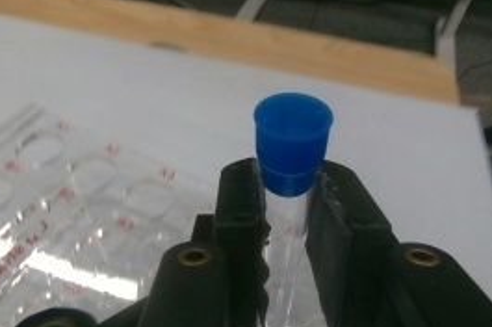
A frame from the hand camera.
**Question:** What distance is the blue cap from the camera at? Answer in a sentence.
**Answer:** It's 6.9 cm away.

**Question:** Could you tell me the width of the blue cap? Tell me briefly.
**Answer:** Just about 1.2 cm.

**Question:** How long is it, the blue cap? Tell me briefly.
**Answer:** 1.9 cm.

